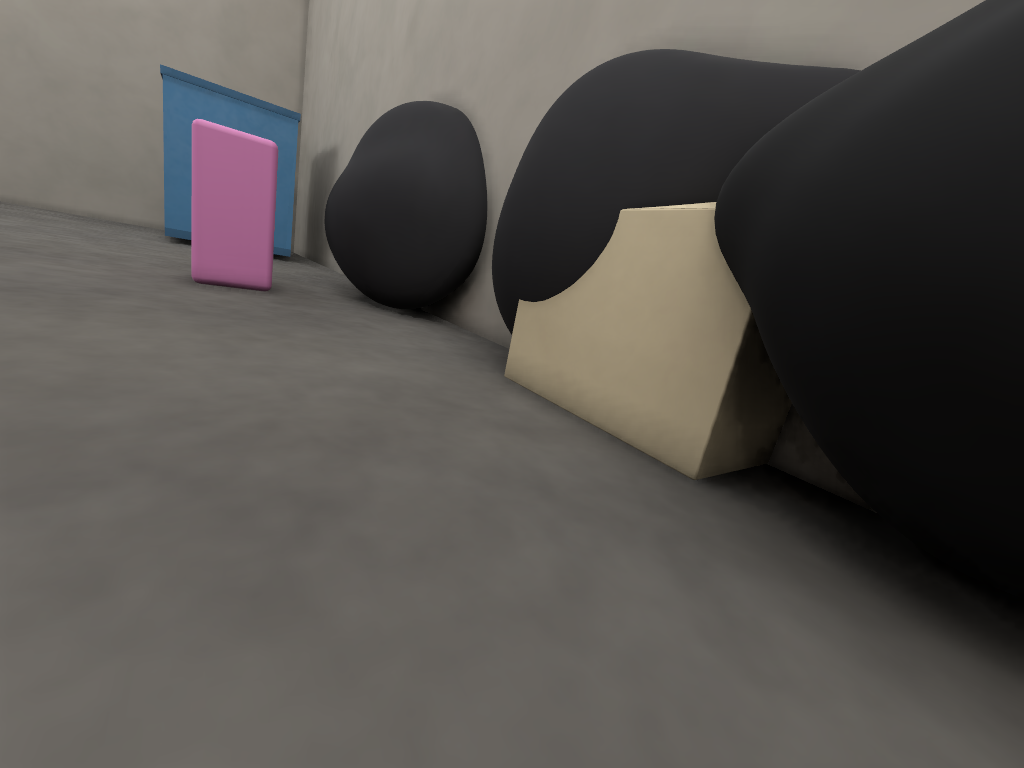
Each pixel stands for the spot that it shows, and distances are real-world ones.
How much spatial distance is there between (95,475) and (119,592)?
89mm

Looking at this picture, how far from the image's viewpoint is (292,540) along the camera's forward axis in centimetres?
18.1

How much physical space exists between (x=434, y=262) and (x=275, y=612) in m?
0.745

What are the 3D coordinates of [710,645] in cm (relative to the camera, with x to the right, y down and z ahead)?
(8.1, 10.6, 17.0)

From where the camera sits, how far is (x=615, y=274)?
1.301 ft

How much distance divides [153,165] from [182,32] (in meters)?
0.659

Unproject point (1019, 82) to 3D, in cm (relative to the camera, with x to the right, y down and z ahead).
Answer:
(15.6, -9.3, 12.9)

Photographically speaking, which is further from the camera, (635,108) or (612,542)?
(635,108)

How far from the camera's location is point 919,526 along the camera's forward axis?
230 mm

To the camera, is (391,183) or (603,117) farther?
(391,183)

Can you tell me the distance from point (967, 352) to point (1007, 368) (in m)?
0.011

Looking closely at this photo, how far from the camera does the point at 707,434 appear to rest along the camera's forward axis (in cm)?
32.2

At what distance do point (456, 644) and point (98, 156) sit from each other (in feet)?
9.907

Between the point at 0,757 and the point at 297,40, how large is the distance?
10.464ft

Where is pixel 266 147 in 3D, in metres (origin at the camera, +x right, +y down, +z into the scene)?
(-0.451, -0.434, 0.769)

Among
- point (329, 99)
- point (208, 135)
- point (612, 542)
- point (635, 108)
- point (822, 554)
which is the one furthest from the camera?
point (329, 99)

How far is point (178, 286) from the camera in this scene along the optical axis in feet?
2.349

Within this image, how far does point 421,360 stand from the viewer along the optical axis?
542 mm

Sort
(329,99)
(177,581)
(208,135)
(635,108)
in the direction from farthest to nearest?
(329,99), (208,135), (635,108), (177,581)

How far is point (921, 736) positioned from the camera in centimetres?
14.8

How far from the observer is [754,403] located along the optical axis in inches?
13.63

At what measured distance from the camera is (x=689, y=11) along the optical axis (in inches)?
18.83
